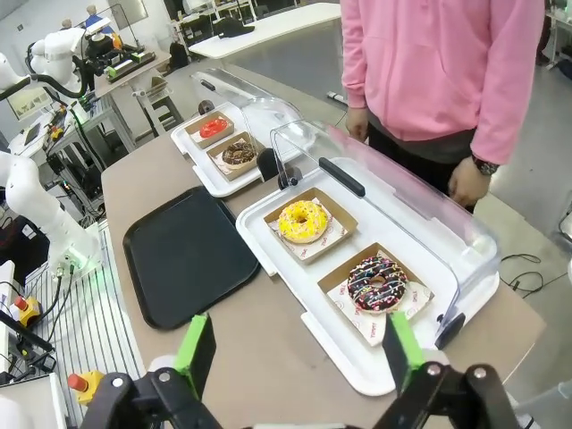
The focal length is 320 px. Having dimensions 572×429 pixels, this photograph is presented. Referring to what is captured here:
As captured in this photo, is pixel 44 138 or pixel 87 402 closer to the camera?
pixel 87 402

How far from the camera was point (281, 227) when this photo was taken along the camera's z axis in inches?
23.97

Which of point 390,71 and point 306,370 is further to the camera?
point 390,71

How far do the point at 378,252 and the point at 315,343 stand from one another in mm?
184

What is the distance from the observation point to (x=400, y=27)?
0.501m

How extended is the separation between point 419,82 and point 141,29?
5295 millimetres

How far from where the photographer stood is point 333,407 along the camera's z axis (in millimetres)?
405

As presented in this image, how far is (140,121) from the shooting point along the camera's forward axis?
121.47 inches

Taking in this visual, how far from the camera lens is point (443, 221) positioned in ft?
1.280

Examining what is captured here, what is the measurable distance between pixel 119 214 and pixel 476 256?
858 millimetres

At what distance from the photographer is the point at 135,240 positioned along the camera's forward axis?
29.13 inches

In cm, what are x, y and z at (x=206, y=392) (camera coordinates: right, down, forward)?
(-12.8, 27.6, 45.9)

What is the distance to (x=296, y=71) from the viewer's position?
316.4cm

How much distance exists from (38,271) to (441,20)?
1403 millimetres

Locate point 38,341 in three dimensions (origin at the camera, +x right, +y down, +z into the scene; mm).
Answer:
(-592, 288, 569)

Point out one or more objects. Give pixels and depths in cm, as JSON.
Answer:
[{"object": "black tray", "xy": [189, 255], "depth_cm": 66.6}, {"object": "yellow donut", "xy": [303, 221], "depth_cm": 62.4}, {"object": "white lidded tray", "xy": [353, 362], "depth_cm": 43.6}]

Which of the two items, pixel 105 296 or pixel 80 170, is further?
pixel 80 170

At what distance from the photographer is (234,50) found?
5.130 ft
